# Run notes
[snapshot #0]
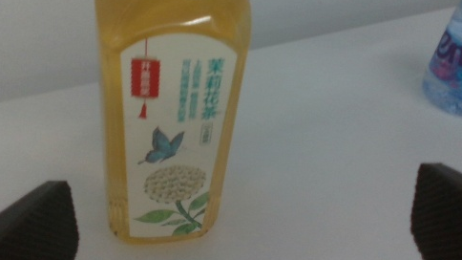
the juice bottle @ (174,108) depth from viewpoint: 174 millimeters
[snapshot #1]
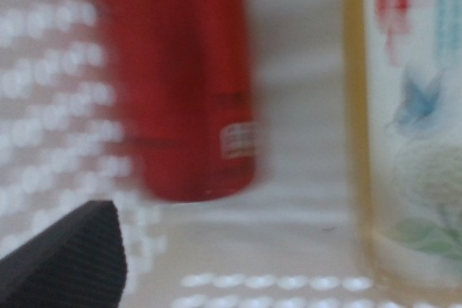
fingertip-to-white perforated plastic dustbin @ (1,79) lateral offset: 125 millimeters to the left
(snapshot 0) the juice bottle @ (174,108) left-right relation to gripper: Left
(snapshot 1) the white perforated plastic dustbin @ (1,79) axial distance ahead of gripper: 102 millimeters
